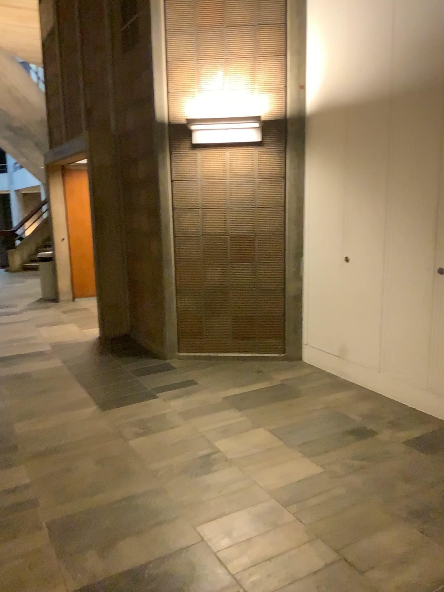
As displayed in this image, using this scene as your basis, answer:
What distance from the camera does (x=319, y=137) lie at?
4125 millimetres

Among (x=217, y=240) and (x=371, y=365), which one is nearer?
(x=371, y=365)

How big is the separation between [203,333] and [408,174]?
91.9 inches

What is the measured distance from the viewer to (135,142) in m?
4.70

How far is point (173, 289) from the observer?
15.2 feet

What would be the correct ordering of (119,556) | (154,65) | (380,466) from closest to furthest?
(119,556)
(380,466)
(154,65)

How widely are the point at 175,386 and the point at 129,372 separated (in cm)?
57

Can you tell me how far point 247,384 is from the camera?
4.10 meters

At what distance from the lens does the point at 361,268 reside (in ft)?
12.6

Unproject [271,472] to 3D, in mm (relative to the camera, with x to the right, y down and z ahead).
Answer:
(274, 987, 2770)

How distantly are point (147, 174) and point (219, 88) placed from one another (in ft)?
3.25

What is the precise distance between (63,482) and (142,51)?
3.57 metres

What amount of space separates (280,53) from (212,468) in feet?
11.2

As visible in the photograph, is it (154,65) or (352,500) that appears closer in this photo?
(352,500)

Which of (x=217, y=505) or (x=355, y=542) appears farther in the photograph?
(x=217, y=505)

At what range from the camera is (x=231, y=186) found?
4.45m

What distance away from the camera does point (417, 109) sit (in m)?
3.23

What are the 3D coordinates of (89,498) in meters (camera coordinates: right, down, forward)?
(-0.68, 1.05, 2.56)

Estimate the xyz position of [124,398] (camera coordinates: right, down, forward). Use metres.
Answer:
(-0.76, 0.80, 3.86)

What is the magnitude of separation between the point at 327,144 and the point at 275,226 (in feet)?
2.76

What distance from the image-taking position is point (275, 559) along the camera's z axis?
2099mm

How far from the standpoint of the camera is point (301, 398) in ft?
12.5

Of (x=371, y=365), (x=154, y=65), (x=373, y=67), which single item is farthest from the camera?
(x=154, y=65)
